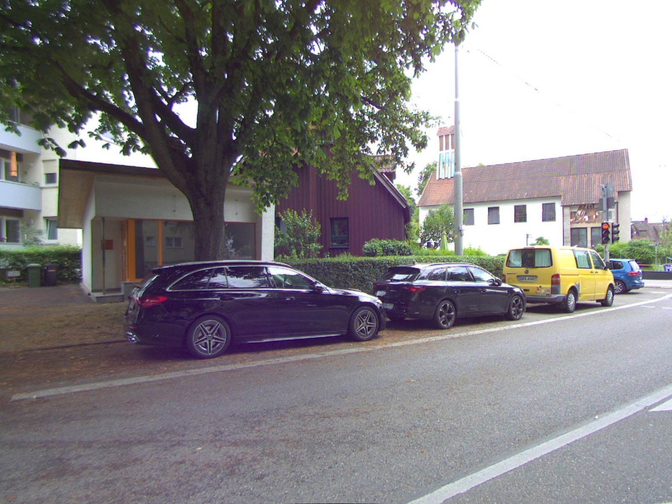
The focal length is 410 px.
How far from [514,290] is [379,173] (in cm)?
954

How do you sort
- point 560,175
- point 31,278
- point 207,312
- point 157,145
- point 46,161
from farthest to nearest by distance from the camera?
point 560,175 → point 46,161 → point 31,278 → point 157,145 → point 207,312

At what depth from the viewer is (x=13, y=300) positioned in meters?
12.1

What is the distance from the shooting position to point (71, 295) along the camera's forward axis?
1339 centimetres

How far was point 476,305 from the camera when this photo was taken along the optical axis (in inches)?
387

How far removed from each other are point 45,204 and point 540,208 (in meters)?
50.8

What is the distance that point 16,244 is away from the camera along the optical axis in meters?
19.7

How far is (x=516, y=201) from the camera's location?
175ft

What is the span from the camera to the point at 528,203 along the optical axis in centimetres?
5235

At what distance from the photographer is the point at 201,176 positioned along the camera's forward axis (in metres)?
9.06

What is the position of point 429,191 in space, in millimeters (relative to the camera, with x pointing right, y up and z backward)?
(13708, 8501, -60215)

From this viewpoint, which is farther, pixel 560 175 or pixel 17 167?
pixel 560 175

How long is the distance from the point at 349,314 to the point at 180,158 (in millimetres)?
5171

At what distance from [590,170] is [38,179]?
181 ft

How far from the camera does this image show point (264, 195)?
1093 cm

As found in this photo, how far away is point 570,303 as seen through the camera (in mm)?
12371

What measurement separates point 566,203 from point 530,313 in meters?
43.4

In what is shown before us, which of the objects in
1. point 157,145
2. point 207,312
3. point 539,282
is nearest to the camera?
point 207,312

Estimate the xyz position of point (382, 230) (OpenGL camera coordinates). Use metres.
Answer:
(2.18, 0.96, -19.17)

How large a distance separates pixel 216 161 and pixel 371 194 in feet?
36.1

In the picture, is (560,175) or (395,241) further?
(560,175)

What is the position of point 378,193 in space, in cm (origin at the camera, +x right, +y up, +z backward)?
(200, 262, -1924)

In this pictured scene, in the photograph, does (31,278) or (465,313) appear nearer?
(465,313)
